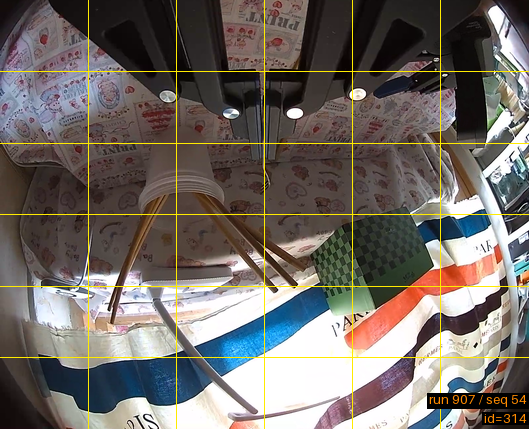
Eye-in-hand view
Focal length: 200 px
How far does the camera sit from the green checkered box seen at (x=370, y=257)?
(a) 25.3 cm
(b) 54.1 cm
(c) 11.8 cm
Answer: (a) 25.3 cm
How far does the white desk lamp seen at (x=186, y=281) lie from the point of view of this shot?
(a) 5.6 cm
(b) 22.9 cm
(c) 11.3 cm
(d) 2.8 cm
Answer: (b) 22.9 cm
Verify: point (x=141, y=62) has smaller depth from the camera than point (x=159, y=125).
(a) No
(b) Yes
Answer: (b) Yes
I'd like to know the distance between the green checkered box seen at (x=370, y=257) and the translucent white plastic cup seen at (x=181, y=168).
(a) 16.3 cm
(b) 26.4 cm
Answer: (b) 26.4 cm
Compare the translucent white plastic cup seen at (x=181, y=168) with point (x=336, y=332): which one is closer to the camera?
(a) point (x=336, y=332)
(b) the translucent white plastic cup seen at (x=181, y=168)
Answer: (b) the translucent white plastic cup seen at (x=181, y=168)
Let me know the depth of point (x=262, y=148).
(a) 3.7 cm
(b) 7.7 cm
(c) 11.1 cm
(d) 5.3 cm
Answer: (c) 11.1 cm
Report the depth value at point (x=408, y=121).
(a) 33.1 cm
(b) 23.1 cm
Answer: (a) 33.1 cm
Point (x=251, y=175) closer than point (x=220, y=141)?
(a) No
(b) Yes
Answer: (a) No
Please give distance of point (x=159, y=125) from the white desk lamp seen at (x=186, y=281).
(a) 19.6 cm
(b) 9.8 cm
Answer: (a) 19.6 cm
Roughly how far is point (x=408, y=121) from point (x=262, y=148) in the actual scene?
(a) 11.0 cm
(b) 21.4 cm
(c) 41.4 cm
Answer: (c) 41.4 cm
